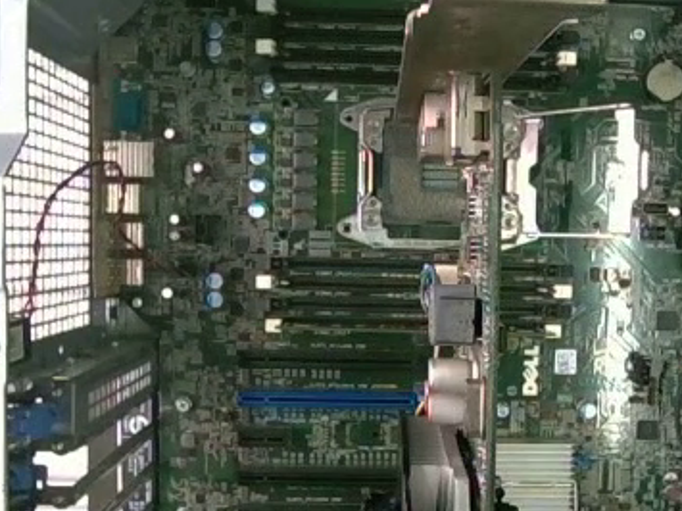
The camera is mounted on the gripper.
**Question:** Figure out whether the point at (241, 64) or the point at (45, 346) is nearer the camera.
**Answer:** the point at (45, 346)

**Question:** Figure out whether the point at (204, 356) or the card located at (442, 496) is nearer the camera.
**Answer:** the card located at (442, 496)

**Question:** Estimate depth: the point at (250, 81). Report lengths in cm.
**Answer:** approx. 39.0 cm

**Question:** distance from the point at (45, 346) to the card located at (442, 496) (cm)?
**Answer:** approx. 22.3 cm

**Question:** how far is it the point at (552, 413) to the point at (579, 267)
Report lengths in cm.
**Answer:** approx. 7.7 cm

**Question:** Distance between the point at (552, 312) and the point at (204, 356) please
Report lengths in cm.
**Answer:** approx. 18.0 cm

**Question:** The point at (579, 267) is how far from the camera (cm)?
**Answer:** approx. 38.3 cm

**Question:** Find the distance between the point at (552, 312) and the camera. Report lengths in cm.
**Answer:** approx. 38.1 cm

